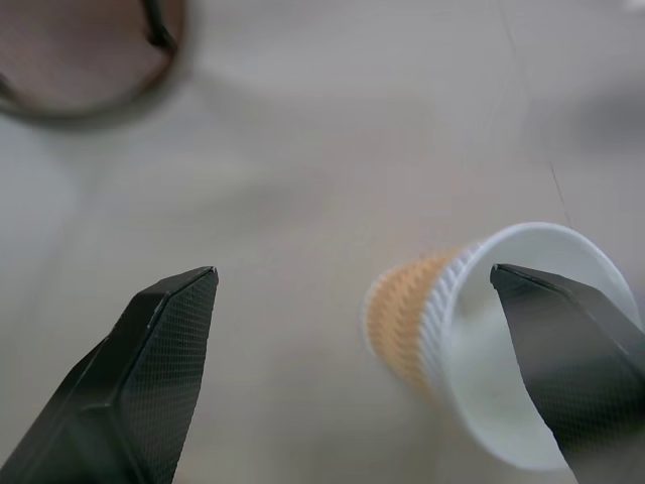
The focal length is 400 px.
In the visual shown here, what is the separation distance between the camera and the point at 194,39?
0.587 feet

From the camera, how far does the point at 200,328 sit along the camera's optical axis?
0.091 m

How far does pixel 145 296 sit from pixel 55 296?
0.112 metres

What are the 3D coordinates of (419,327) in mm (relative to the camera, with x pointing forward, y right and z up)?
(130, 33, -27)

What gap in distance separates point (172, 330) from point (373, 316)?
125 millimetres

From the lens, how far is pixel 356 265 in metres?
0.197

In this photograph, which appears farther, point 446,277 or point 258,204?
point 258,204

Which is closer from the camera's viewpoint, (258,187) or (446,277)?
(446,277)

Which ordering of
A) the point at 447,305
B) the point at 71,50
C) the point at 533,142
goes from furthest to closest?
the point at 533,142, the point at 71,50, the point at 447,305

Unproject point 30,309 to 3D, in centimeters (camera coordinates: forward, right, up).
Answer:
(15.6, -11.4, -2.5)

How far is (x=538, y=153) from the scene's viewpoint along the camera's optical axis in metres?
0.234

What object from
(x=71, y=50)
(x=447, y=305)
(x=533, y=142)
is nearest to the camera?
(x=447, y=305)

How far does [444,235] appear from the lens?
212mm

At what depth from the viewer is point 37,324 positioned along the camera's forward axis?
156 millimetres

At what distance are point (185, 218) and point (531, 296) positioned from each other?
13.9cm

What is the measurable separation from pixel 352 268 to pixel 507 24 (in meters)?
0.176

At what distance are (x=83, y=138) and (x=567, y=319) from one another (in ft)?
0.591

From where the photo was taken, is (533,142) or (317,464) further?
(533,142)

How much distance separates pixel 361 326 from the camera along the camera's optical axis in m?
0.195

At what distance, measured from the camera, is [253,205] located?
0.606 ft

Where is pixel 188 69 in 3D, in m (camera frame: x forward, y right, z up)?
(0.178, -0.058, 0.079)

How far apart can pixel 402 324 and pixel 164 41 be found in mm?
154

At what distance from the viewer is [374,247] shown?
201mm
